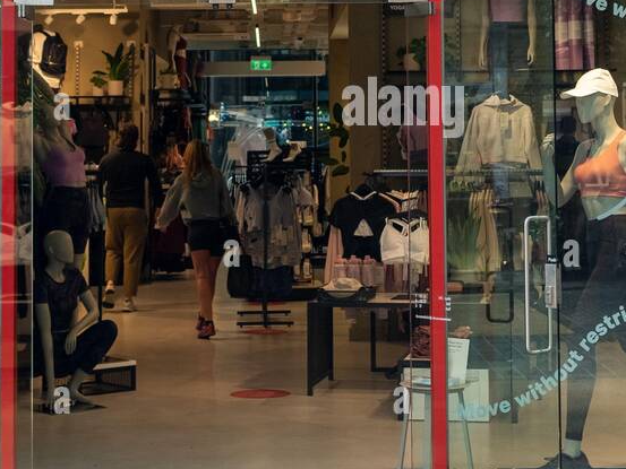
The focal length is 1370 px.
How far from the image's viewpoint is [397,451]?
695 cm

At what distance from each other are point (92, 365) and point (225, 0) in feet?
9.62

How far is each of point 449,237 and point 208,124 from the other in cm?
1111

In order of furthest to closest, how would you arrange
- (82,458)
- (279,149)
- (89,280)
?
(279,149) → (89,280) → (82,458)

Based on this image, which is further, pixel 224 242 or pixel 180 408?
pixel 224 242

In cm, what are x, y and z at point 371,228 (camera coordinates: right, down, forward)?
(38, -4, 895)

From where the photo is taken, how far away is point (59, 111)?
930cm

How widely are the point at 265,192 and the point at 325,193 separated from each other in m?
3.20

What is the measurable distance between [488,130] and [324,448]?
7.54 feet

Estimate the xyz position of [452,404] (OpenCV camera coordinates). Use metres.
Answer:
(0.55, 0.67, 5.43)

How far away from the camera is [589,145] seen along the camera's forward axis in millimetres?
5393

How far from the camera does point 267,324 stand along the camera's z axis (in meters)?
11.5

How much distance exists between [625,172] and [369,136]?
7.03 m

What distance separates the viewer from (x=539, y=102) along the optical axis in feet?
17.7

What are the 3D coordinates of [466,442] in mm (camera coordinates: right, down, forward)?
(602, 811, 5383)

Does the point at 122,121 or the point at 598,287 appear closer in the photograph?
the point at 598,287

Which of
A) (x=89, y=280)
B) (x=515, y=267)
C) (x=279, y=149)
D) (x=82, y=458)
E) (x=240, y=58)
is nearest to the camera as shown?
(x=515, y=267)

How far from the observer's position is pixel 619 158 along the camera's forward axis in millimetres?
5411

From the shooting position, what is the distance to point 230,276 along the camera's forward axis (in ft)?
42.2

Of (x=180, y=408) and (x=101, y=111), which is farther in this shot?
(x=101, y=111)

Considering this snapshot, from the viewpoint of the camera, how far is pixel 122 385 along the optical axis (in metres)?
8.79

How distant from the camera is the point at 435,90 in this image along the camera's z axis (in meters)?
5.40

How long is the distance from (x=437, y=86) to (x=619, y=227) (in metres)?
0.92
